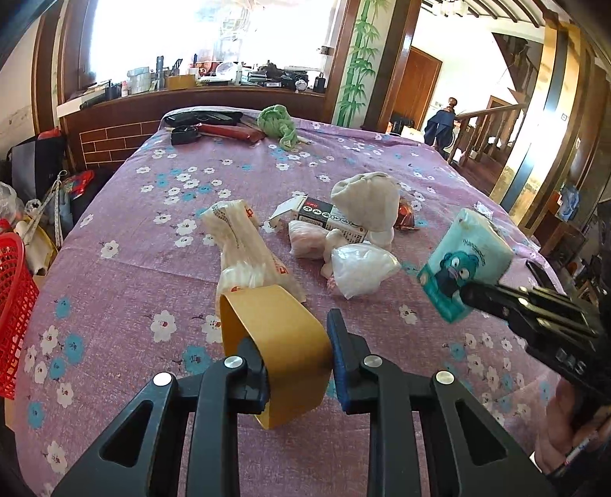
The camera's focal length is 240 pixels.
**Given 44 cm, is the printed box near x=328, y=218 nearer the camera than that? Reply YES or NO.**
YES.

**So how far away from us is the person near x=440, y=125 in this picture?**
~225.3 cm.

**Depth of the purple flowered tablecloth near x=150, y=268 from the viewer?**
~18.4 cm.

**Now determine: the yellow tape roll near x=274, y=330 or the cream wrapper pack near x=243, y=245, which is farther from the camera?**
The cream wrapper pack.

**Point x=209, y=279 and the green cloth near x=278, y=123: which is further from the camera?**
The green cloth near x=278, y=123.

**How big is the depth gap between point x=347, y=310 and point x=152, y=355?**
~6.4 cm.

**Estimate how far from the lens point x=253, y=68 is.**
~73.2 cm.

